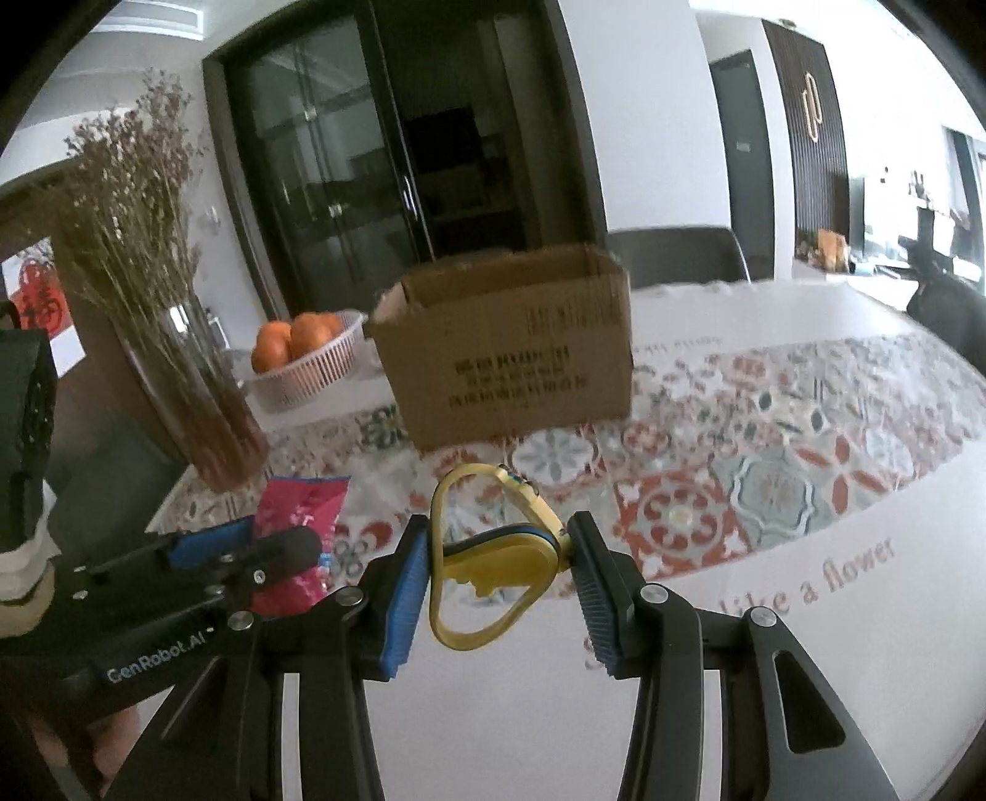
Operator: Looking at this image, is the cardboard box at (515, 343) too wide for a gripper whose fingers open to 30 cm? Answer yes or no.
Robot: No
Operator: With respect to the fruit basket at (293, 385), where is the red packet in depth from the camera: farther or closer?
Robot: Closer
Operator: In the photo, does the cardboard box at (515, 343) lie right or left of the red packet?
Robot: Right
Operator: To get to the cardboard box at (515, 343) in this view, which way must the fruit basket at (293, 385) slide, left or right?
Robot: Right
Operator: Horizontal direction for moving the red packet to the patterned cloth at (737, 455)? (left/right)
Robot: Right
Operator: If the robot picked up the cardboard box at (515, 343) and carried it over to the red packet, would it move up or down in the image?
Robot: Down
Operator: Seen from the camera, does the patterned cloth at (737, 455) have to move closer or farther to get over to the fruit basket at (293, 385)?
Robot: Farther
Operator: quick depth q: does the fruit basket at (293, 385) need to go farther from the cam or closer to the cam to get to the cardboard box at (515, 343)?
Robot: Closer
